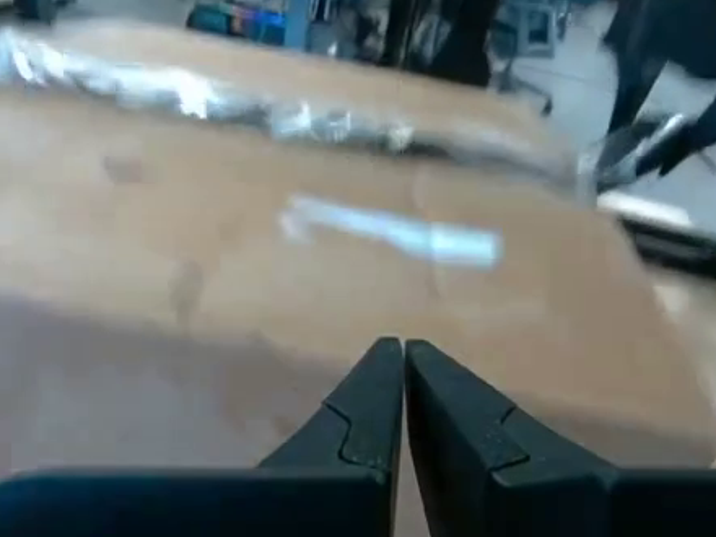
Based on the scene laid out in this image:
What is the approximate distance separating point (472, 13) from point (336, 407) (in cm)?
53.7

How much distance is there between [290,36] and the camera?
6.555 ft

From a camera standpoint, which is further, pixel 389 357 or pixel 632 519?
pixel 389 357

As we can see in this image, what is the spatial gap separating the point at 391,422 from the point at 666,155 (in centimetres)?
32.8

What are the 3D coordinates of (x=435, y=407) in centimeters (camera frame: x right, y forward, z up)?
(1.2, 7.9, -2.1)

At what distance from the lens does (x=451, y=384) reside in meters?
0.081

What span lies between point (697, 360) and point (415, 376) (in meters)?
0.452

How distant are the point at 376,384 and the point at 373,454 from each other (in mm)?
21

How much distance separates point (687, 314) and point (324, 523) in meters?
0.557

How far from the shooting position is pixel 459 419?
7.0cm

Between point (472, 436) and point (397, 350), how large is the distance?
0.034 meters

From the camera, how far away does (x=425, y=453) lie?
3.36 inches

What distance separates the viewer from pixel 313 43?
2065 millimetres

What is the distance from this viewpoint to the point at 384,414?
2.80 inches

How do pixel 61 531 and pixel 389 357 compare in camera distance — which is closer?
pixel 61 531

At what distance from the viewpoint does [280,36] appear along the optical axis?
80.94 inches

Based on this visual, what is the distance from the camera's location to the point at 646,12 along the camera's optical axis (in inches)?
11.18

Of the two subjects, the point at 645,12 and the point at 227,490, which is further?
the point at 645,12

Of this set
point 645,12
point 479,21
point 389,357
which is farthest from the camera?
point 479,21

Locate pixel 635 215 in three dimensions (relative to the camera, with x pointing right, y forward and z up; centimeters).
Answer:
(31.6, 60.1, 6.0)

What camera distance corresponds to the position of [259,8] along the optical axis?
2.058 metres

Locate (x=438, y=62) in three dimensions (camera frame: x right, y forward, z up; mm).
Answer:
(85, 555, 216)

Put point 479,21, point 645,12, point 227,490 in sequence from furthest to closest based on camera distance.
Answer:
point 479,21 → point 645,12 → point 227,490
